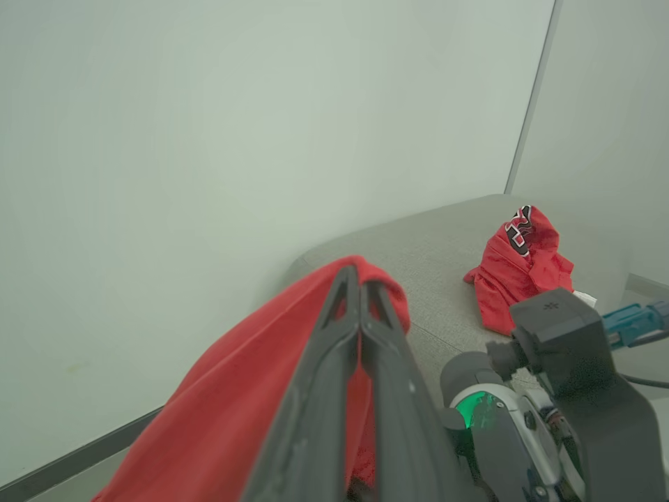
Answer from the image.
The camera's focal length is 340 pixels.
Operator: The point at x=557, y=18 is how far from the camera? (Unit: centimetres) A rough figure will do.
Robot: Approximately 116 cm.
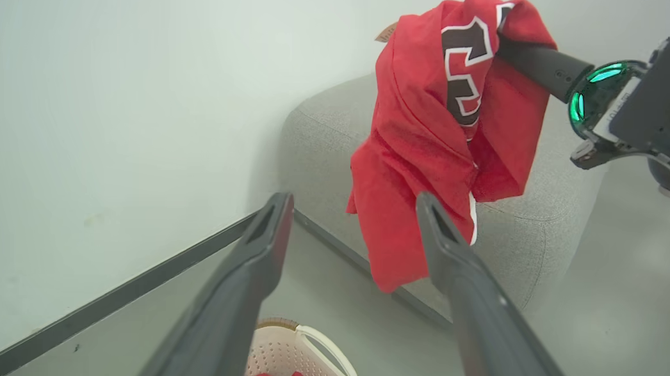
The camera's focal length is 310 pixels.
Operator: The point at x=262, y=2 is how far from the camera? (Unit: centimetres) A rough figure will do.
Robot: Approximately 55 cm.
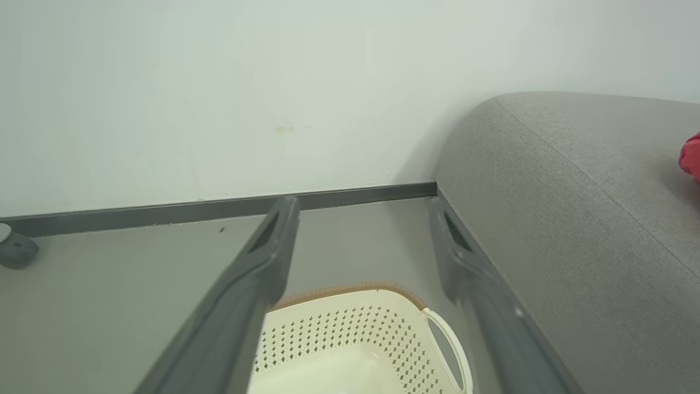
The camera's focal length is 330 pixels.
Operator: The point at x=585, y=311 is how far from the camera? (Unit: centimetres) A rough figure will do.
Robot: Approximately 42 cm.
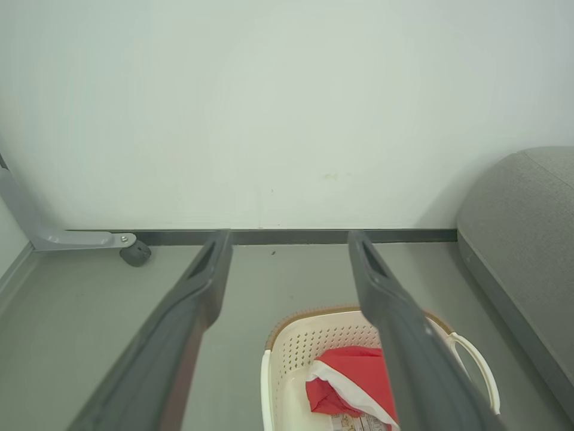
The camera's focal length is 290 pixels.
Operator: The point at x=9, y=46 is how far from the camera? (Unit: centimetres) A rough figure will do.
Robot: Approximately 45 cm.
